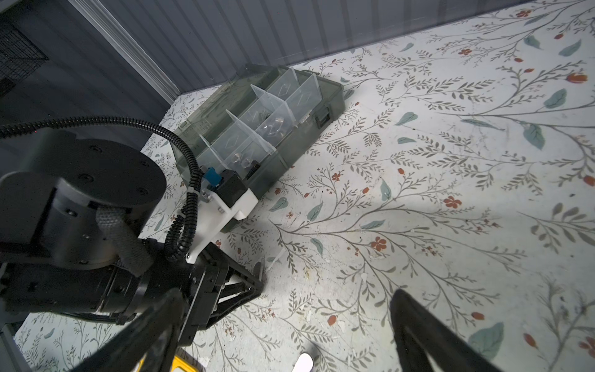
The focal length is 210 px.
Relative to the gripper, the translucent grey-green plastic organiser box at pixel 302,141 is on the right.
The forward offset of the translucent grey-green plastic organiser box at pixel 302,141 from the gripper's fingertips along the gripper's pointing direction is twenty-seven centimetres.
